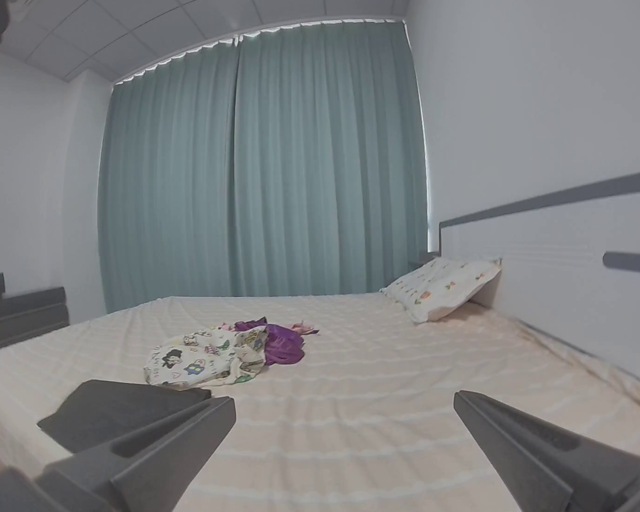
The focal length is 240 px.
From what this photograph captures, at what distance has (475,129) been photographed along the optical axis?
0.972 metres

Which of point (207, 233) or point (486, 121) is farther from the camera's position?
point (207, 233)

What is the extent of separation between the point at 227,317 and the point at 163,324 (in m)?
0.304

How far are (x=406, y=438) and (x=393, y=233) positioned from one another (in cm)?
169.1

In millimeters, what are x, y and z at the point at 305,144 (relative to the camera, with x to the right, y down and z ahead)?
(-122, -908, 1882)

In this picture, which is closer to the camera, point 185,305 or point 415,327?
point 415,327

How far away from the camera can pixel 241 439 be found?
32.0 cm

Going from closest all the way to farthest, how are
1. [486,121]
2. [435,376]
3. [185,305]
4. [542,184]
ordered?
[435,376], [542,184], [486,121], [185,305]

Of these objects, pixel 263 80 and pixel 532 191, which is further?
pixel 263 80

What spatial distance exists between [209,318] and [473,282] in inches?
46.01

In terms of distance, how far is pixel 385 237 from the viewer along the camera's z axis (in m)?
1.874

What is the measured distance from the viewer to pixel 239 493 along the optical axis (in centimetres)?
21.5

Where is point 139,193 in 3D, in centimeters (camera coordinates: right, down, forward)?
(-176.7, -64.0, 204.0)

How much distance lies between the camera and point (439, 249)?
1.449 meters

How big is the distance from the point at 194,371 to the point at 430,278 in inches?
40.94

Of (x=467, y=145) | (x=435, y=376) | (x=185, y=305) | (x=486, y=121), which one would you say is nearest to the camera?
(x=435, y=376)

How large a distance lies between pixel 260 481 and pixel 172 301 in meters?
1.575

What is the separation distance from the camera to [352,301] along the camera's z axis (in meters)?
1.314

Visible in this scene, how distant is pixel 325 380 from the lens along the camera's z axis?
50.9 centimetres

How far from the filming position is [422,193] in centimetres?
180.1

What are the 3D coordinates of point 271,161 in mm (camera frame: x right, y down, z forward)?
(-401, -771, 1912)

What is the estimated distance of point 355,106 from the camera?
1.826m

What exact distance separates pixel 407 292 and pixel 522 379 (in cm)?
73.2
